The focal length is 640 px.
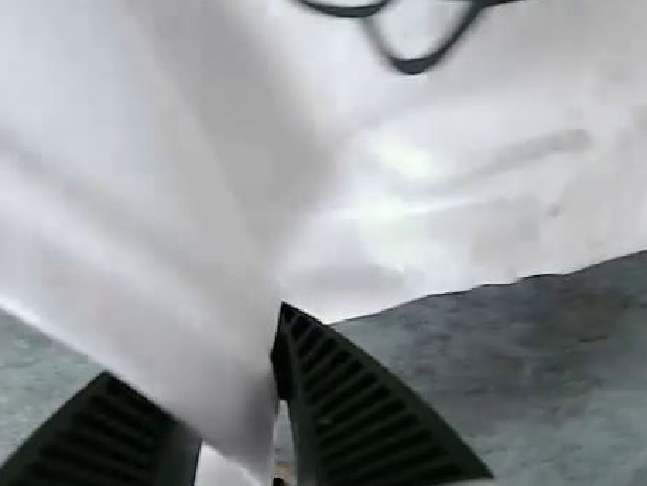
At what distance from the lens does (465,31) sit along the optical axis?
141mm

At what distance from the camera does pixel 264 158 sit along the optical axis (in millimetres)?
160

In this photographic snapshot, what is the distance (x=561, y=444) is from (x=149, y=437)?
216 mm

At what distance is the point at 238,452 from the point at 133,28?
0.09 meters

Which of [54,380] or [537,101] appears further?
[54,380]

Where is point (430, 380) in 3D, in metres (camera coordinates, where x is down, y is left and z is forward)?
(0.048, -0.037, 0.233)

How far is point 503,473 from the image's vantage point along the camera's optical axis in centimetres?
28.0

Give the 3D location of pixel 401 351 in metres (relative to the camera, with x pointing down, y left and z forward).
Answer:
(0.036, -0.026, 0.222)

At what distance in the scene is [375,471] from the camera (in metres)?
0.09

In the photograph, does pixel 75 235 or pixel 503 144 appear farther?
pixel 503 144

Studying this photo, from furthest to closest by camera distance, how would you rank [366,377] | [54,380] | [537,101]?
1. [54,380]
2. [537,101]
3. [366,377]

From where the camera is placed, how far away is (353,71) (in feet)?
0.48

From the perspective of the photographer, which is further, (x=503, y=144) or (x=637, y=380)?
(x=637, y=380)

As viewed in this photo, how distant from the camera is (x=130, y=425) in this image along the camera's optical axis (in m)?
0.10

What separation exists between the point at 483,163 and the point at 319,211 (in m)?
0.04

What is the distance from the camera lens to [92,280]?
0.12 meters

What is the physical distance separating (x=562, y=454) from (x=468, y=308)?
10.4cm

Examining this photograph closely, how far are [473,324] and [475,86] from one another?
0.09 m

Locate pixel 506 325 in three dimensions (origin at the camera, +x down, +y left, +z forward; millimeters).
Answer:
(26, -58, 214)

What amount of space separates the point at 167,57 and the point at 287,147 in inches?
1.45

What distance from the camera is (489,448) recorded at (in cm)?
26.6

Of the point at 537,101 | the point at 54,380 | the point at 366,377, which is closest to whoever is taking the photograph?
the point at 366,377

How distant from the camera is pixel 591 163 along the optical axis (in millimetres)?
168
